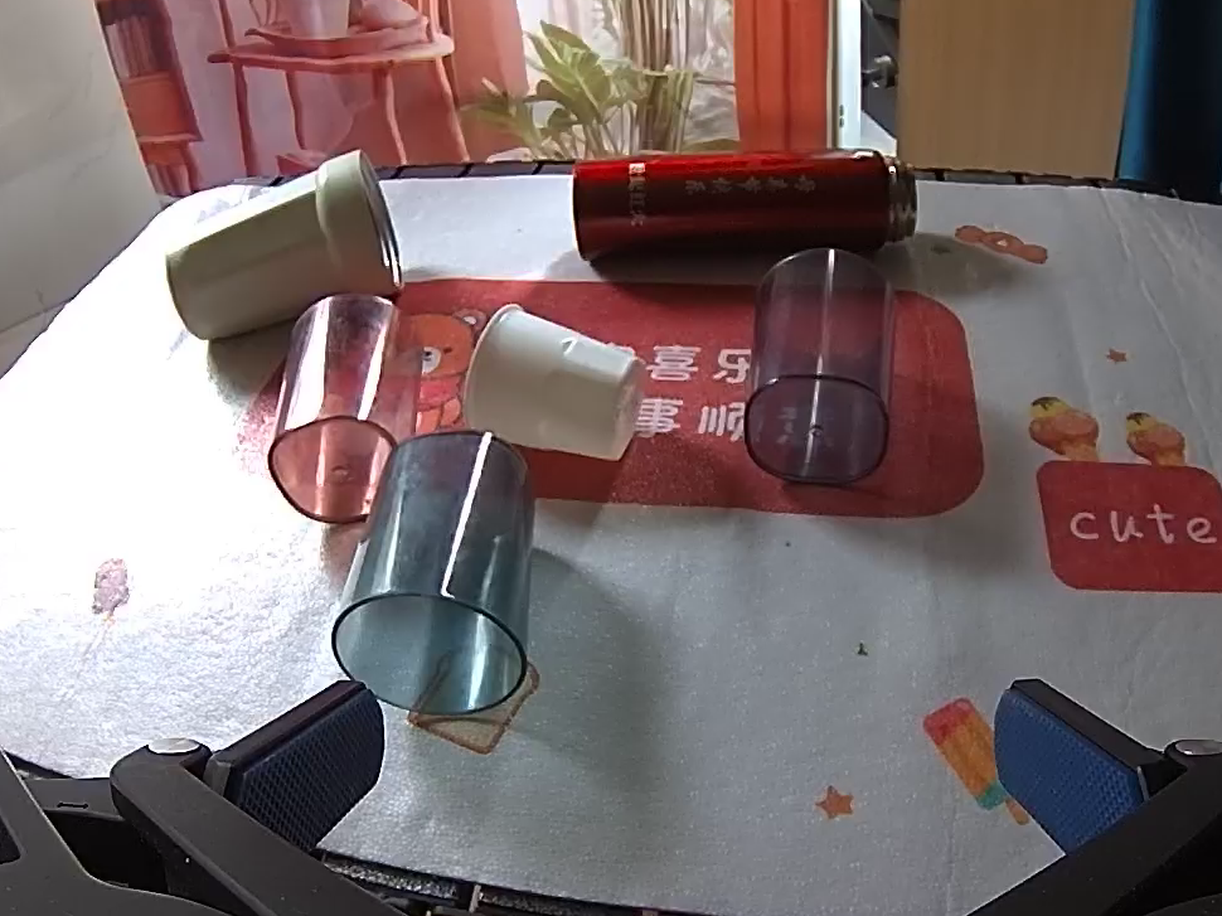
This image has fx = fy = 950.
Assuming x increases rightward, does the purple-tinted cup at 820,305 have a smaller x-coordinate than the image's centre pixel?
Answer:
No
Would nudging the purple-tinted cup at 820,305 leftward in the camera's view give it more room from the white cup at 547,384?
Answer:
No
